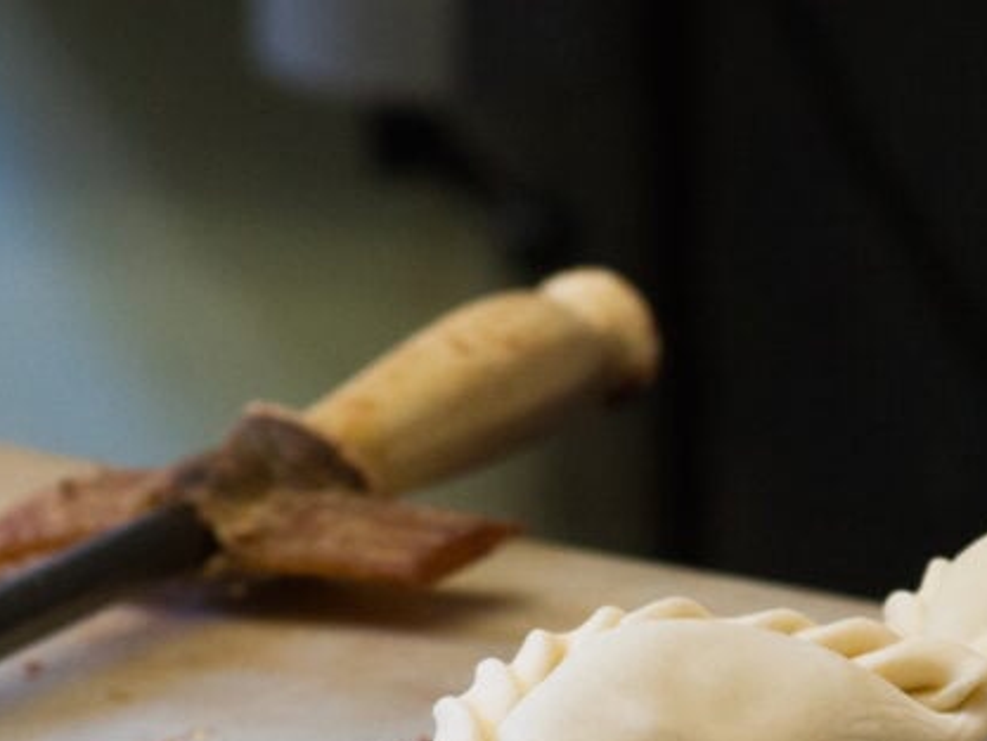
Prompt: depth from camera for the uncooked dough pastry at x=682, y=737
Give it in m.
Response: Approximately 0.94 meters.

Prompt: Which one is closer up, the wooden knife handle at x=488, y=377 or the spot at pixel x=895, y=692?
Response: The spot at pixel x=895, y=692.

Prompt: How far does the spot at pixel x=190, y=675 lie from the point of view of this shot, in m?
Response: Approximately 1.25 meters.

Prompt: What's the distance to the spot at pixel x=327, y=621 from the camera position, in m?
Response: Approximately 1.30 meters.

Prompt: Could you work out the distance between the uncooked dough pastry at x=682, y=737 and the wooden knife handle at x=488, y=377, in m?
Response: Approximately 0.45 meters.

